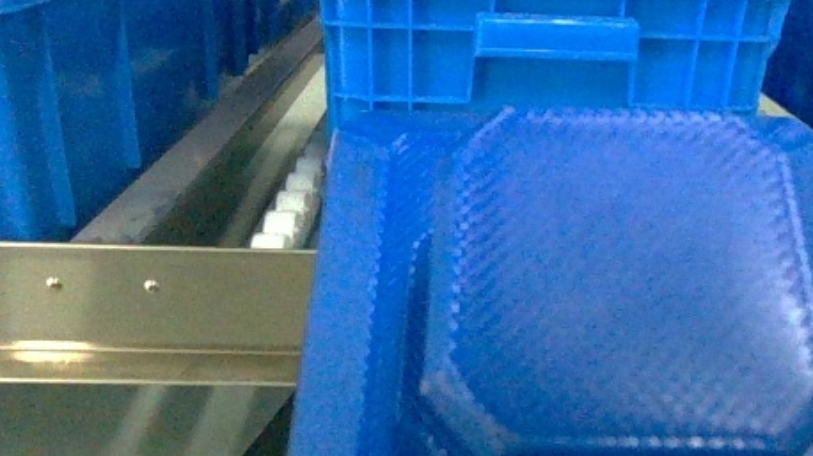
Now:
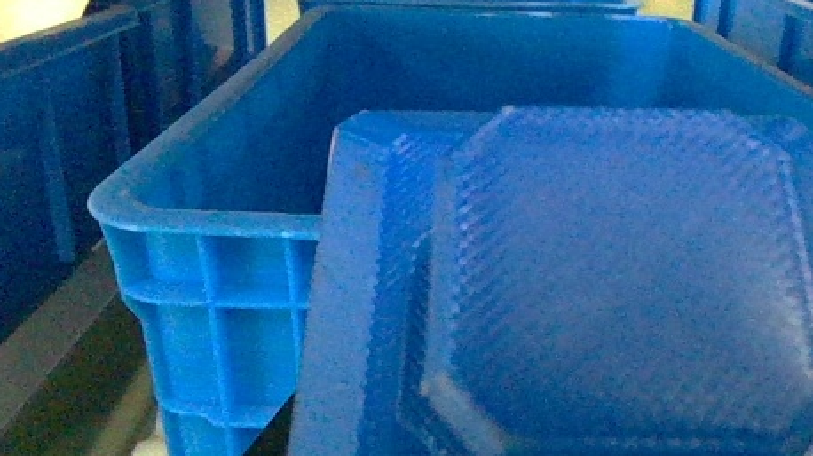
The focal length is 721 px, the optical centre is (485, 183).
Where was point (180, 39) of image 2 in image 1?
out of view
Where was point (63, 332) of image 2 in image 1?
[231, 121]
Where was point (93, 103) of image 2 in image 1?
out of view
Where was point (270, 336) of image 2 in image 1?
[396, 45]
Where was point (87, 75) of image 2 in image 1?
out of view
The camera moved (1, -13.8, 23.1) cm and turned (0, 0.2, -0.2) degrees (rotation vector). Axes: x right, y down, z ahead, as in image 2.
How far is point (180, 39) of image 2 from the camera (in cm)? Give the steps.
In image 1: out of view, so can't triangulate
Estimated depth: about 70.2 cm
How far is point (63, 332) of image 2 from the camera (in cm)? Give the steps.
In image 1: (231, 121)
Lens distortion: small
Corrected for the turn = (231, 121) rotated by (0, -0.2, 0.2) degrees = (228, 120)
Shift in y = 120 - 332 = -212 px
Pixels from centre = 120 - 183 = -63 px
Depth = (focal length * move down - pixels from centre * move ahead) / shift = (721 * (-13.8) - (-63) * 23.1) / (-212) = (-9949.8 - (-1455.3)) / (-212) = -8494.5 / (-212) = 40.1 cm
